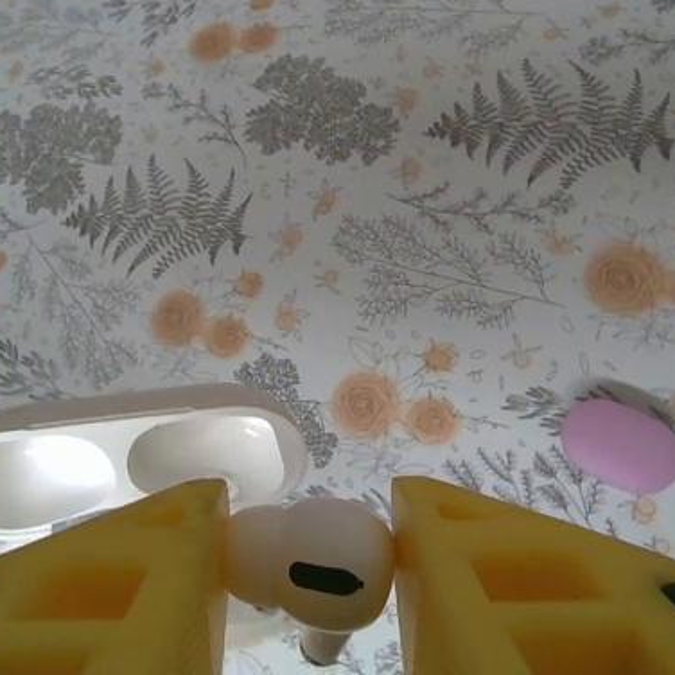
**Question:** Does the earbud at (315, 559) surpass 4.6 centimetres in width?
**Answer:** Nope

